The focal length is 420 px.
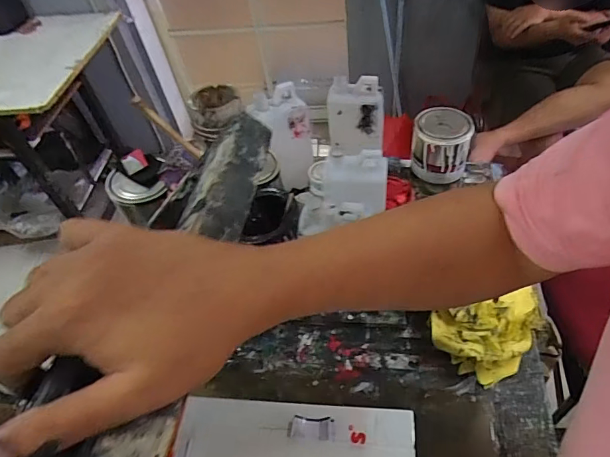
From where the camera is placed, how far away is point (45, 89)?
1.60 metres

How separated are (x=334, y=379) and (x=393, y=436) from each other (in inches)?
4.61

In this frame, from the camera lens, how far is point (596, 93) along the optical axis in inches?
51.94

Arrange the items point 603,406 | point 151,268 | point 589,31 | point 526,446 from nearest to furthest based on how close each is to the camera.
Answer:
point 151,268 → point 603,406 → point 526,446 → point 589,31

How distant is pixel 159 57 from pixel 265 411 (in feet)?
7.22

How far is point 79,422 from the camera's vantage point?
0.654 feet

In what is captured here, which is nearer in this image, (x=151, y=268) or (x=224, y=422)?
(x=151, y=268)

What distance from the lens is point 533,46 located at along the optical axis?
4.615ft

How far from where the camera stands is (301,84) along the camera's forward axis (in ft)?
7.71

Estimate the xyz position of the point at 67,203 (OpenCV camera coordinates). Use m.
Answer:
(-0.897, -0.093, 1.747)

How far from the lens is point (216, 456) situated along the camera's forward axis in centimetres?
58.0

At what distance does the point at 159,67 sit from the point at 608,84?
2.08 meters

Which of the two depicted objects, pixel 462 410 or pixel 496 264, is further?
pixel 462 410

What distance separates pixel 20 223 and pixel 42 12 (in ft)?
3.49

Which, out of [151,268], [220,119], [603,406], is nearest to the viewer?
[151,268]

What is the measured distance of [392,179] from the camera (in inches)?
31.18

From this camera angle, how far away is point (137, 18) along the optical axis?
7.214 feet

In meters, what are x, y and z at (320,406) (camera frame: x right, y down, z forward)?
(0.025, 0.257, 0.607)

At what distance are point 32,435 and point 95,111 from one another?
2.15 m

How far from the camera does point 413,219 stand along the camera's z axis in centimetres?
30.2

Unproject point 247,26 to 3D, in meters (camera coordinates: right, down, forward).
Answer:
(-0.286, -1.059, 2.278)

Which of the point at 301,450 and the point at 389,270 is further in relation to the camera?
the point at 301,450

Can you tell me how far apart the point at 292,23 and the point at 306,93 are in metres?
0.37
